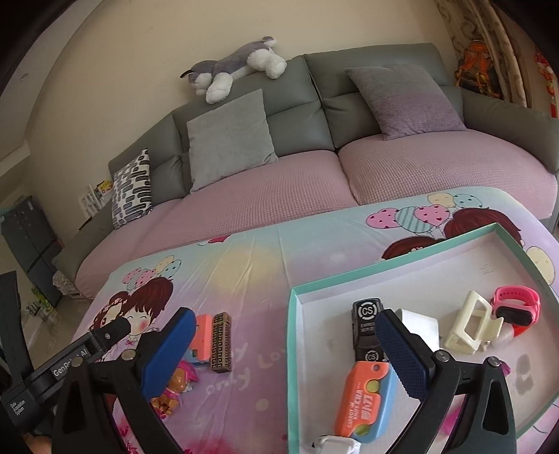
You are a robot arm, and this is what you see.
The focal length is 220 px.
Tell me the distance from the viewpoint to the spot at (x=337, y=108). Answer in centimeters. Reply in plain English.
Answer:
Along the camera's viewing axis, the spot at (x=337, y=108) is 77.5 cm out.
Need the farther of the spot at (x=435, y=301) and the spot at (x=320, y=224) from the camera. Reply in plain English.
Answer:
Between the spot at (x=320, y=224) and the spot at (x=435, y=301), the one that lies farther from the camera is the spot at (x=320, y=224).
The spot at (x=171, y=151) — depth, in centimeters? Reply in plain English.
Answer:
The estimated depth of the spot at (x=171, y=151) from the camera is 103.4 cm.
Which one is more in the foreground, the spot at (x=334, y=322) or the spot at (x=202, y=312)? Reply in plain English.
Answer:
Between the spot at (x=202, y=312) and the spot at (x=334, y=322), the nearer to the camera turns out to be the spot at (x=334, y=322).
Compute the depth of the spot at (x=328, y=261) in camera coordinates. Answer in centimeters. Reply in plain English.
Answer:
The range from the camera to the spot at (x=328, y=261) is 29.1 cm.
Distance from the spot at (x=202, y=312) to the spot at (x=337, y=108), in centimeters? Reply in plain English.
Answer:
In the real scene, the spot at (x=337, y=108) and the spot at (x=202, y=312) are separated by 91.9 cm, point to point.
